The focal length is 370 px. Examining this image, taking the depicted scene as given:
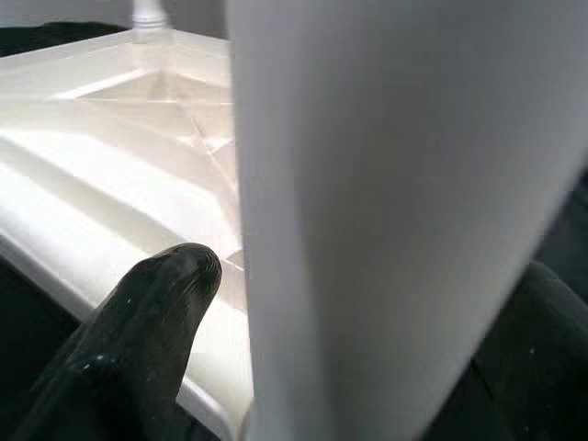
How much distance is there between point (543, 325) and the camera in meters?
0.067

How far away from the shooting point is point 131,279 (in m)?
0.074

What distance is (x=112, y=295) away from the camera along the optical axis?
0.072 meters

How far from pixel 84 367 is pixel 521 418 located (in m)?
0.075

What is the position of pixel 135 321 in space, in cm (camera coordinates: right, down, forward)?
(-2.6, 1.8, 6.2)

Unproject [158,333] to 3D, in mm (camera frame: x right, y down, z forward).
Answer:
(-23, 21, 64)

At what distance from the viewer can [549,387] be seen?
0.063 m

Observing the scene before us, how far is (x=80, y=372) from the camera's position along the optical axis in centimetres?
5.5

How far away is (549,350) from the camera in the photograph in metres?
0.066

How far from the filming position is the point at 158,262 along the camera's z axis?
79mm

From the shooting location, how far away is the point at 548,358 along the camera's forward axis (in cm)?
6.6

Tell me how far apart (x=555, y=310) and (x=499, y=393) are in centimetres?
2.1

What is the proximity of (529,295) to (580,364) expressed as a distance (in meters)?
0.014

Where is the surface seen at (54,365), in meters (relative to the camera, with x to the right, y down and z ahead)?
(-0.040, 0.025, 0.062)

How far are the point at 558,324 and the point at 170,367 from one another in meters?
0.069

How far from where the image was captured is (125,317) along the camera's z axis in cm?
6.2
